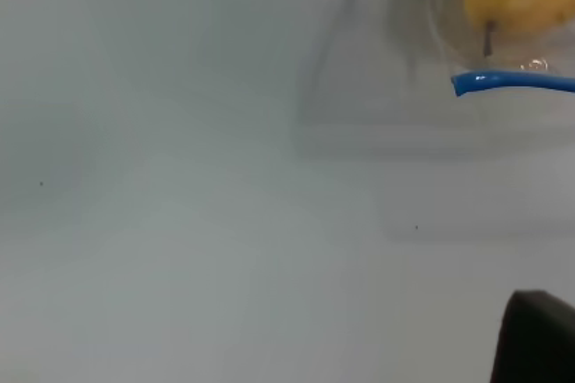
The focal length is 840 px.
[INFO] L/R of the bag near 384,18 w.r.t. gripper: Right.
[INFO] axial distance tip to the bag near 384,18: 39.2 cm.
